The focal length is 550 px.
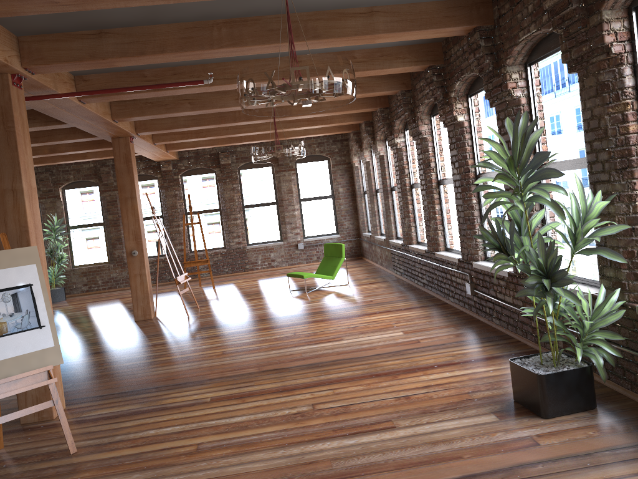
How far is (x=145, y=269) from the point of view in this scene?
9.26 m

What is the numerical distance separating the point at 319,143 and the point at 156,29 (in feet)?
31.2

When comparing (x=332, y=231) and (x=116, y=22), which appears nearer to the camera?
(x=116, y=22)

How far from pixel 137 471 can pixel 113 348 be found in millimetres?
4074

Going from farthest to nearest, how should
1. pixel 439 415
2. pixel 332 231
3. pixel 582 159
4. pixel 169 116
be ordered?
pixel 332 231 → pixel 169 116 → pixel 582 159 → pixel 439 415

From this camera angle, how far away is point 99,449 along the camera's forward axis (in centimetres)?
414

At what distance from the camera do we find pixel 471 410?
403cm

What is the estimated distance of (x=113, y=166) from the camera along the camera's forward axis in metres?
13.8

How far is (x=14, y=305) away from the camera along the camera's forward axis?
4144 millimetres

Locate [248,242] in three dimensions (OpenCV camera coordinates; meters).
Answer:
(-1.84, 0.75, 14.39)

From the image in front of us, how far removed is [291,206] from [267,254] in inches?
54.6

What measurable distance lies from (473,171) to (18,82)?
4923 mm

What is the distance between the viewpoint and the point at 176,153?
44.6ft

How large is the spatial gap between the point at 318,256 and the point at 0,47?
1056 centimetres

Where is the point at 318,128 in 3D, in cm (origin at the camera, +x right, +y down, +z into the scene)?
(-2, -194, 1247)

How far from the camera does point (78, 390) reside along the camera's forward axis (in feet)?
18.7

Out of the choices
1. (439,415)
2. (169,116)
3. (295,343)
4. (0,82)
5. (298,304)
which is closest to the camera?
(439,415)

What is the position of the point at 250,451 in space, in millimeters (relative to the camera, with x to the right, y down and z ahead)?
(-473, 1631, 3789)

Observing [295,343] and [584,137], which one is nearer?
[584,137]

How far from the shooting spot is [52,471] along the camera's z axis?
386 cm

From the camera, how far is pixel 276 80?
3.37m

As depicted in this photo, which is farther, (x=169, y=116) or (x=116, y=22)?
(x=169, y=116)

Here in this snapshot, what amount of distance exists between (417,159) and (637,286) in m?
5.55
